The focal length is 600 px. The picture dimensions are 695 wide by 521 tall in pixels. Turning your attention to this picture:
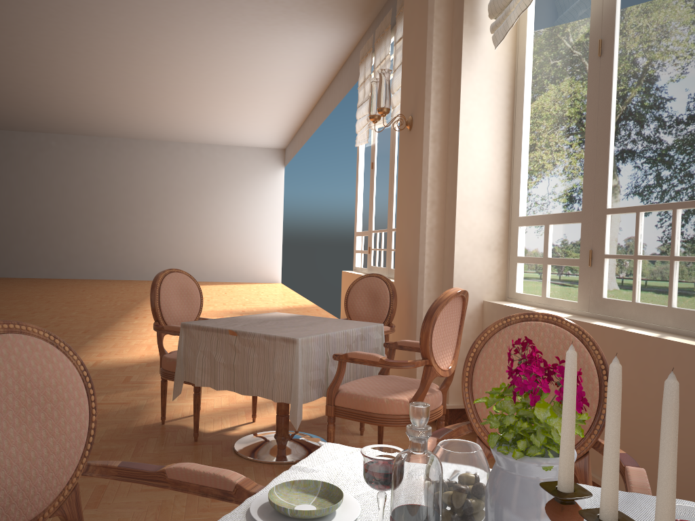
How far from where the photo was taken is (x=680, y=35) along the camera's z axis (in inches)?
93.2

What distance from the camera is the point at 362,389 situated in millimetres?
2833

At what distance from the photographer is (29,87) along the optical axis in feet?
38.1

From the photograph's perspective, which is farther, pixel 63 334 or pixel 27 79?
pixel 27 79

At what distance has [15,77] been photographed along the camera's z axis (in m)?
10.9

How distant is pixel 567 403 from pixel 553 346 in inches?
41.1

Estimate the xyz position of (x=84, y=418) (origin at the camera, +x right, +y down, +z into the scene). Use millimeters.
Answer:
(-543, 311, 1242)

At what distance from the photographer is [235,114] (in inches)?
527

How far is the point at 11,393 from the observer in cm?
110

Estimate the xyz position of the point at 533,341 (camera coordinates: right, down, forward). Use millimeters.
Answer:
(500, 198, 1614)

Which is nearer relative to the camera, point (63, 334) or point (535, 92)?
point (535, 92)

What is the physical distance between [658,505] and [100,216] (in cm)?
1800

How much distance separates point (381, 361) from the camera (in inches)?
104

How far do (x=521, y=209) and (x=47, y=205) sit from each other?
16.1 m

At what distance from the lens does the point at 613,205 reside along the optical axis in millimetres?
2742

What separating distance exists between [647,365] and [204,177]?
16.4 m

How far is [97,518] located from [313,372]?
106 cm

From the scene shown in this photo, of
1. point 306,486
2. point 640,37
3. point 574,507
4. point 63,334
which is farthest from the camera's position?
point 63,334

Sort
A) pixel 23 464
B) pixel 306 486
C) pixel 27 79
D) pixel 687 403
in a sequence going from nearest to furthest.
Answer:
pixel 306 486
pixel 23 464
pixel 687 403
pixel 27 79

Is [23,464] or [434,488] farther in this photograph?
[23,464]

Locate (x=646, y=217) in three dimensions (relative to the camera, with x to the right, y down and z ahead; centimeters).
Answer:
(126, -21, 253)

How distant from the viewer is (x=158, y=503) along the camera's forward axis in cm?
252

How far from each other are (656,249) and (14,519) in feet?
7.81
